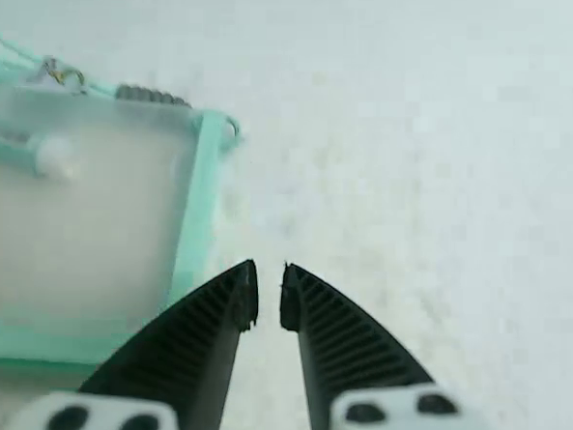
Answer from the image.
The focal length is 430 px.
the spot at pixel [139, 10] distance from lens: 0.293 metres
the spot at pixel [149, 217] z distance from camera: 0.212 metres
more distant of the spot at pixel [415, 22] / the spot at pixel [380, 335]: the spot at pixel [415, 22]
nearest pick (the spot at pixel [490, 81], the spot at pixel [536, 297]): the spot at pixel [536, 297]
